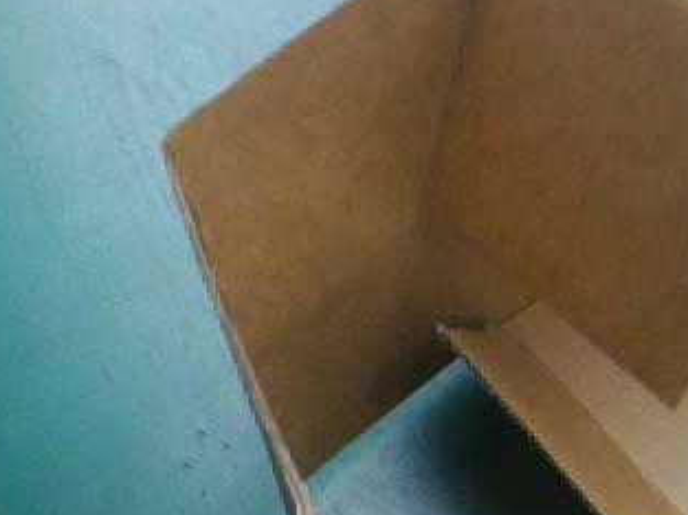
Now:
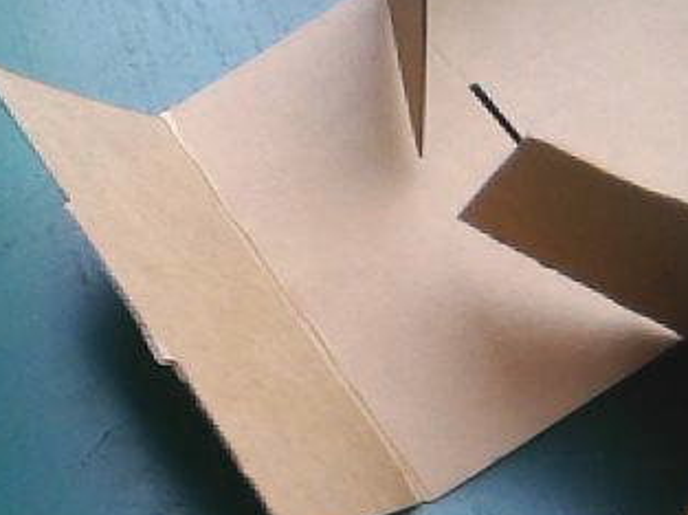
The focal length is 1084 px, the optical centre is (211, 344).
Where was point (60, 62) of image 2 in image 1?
[54, 159]
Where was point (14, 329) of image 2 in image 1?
[50, 438]
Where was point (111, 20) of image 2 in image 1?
[97, 109]
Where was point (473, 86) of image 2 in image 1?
moved
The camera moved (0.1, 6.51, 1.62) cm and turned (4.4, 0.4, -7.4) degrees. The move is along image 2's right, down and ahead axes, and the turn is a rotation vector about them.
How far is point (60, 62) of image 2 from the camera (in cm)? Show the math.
Same point in image 1: (54, 159)
Lens distortion: small
Without the rotation = (54, 159) rotated by (-4.4, -0.4, 7.4) degrees = (68, 224)
Disparity in y = 224 - 62 = 162 px
Pixels from centre = 224 - 344 = -120 px
Depth = (focal length · move down - pixels from centre · move ahead) / disparity = (1084 · 6.51 - (-120) · 1.62) / 162 = (7056.84 - (-194.4)) / 162 = 7251.24 / 162 = 44.8 cm
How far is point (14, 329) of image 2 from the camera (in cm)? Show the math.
Same point in image 1: (50, 438)
Lens distortion: small
Without the rotation = (50, 438) rotated by (-4.4, -0.4, 7.4) degrees = (25, 500)
Disparity in y = 500 - 329 = 171 px
Pixels from centre = 500 - 344 = 156 px
Depth = (focal length · move down - pixels from centre · move ahead) / disparity = (1084 · 6.51 - 156 · 1.62) / 171 = (7056.84 - 252.72) / 171 = 6804.12 / 171 = 39.8 cm
